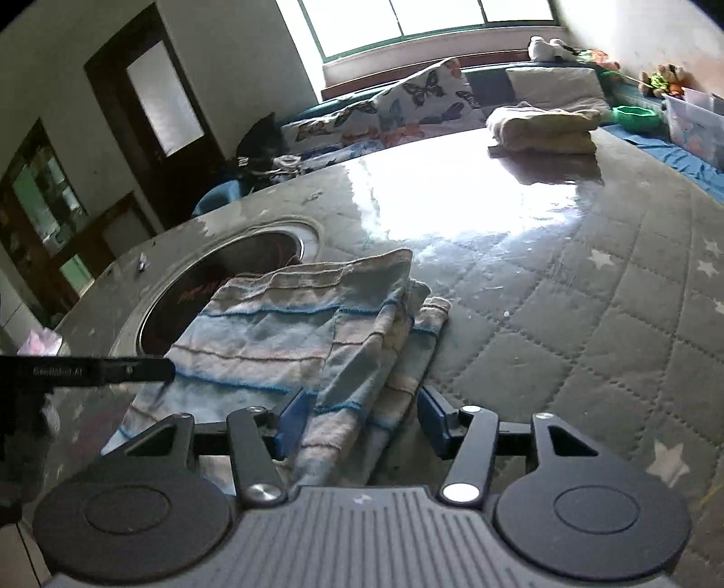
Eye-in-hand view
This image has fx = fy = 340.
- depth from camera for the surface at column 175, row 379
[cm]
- 22.8 centimetres.
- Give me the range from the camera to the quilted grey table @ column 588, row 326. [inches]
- 6.8 inches.
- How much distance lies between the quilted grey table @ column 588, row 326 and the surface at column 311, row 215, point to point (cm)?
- 35.8 centimetres.
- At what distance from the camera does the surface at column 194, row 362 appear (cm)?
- 23.2 centimetres.
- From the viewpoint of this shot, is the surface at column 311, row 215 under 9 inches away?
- No.
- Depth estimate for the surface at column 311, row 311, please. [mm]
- 224 millimetres.
